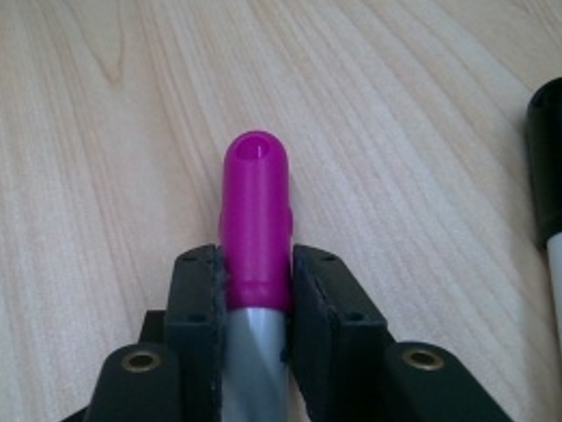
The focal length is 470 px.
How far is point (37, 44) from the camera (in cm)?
14.6
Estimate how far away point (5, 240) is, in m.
0.12
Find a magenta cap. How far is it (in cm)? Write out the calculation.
Pixel: (257, 218)
Edges: (220, 220), (291, 220)
Apparent size = 291 − 220 = 71 px
Actual size ≈ 1.5 cm
Distance = focal length × actual size / apparent size = 470 × 1.5 / 71 = 9.9 cm
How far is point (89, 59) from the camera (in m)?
0.14
